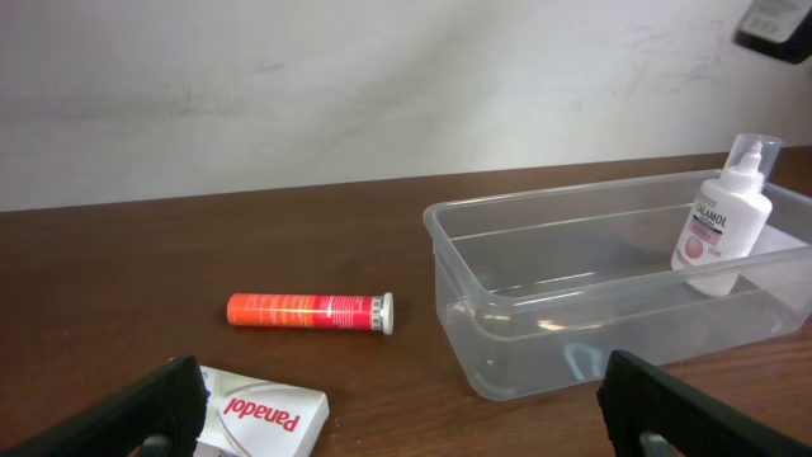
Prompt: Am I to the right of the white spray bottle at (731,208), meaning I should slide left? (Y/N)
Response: N

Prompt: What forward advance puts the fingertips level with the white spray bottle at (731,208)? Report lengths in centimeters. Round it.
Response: 26 cm in the pointing direction.

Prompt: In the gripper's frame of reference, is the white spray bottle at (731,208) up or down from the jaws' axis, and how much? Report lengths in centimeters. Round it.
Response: The up/down move of the end effector in its own frame that lines it up with the white spray bottle at (731,208) is 7 cm down.

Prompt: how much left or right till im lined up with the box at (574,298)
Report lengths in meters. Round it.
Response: 0.10 m to the right to line up with the box at (574,298).

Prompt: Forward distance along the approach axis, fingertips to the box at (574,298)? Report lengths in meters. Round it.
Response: Around 0.13 m forward.

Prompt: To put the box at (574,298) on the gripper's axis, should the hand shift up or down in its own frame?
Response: To aim directly at the box at (574,298), the end effector must shift, in its own frame, down.

